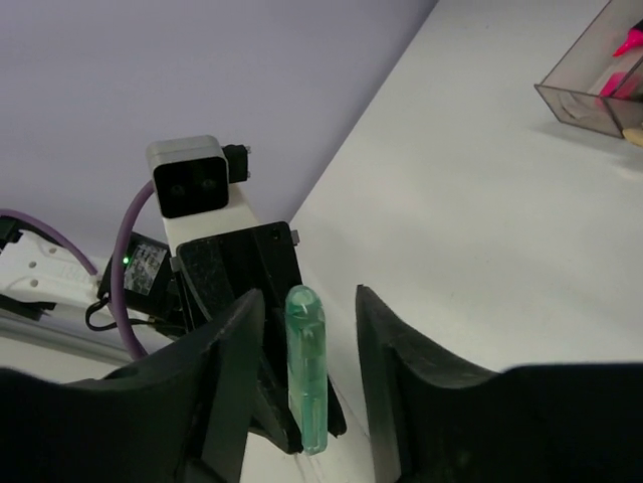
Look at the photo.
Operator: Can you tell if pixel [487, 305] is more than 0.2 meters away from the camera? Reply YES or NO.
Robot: YES
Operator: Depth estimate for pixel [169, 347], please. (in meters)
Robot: The depth is 0.091 meters.
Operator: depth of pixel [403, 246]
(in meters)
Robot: Its depth is about 0.540 meters.
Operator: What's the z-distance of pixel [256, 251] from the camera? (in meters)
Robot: It's roughly 0.227 meters from the lens.
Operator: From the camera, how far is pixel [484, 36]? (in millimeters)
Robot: Pixel [484, 36] sits about 606 millimeters away.
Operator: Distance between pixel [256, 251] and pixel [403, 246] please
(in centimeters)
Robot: It comes to 34.6 centimeters.
